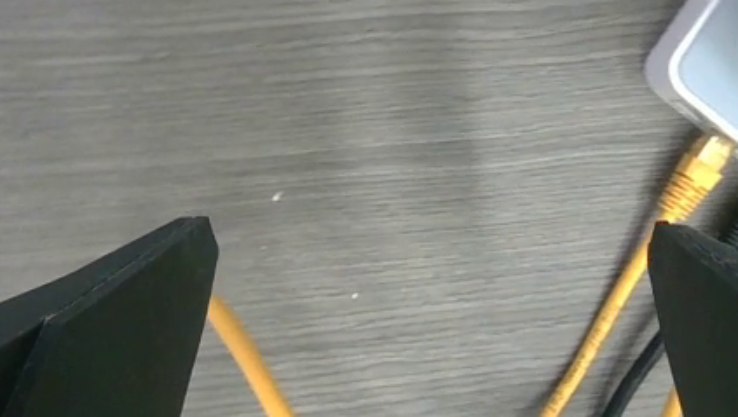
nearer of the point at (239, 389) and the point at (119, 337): the point at (119, 337)
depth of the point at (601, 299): 0.28m
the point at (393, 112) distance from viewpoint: 0.27m
